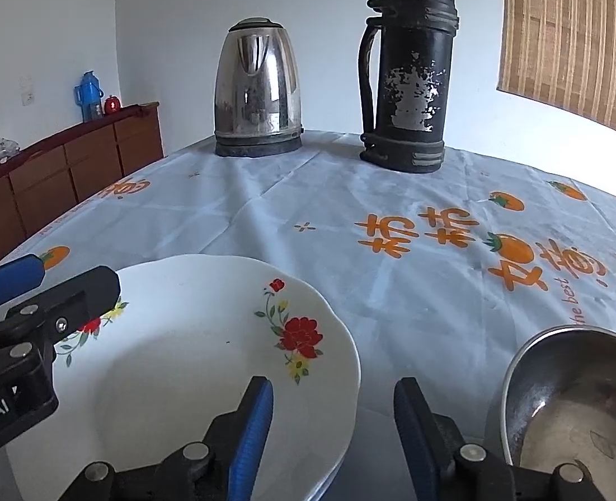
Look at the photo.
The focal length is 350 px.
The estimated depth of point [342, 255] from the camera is 29.0 cm.
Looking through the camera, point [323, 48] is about 161.5 cm away.
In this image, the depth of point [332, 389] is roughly 13.2 cm.
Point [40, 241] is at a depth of 34.3 cm.
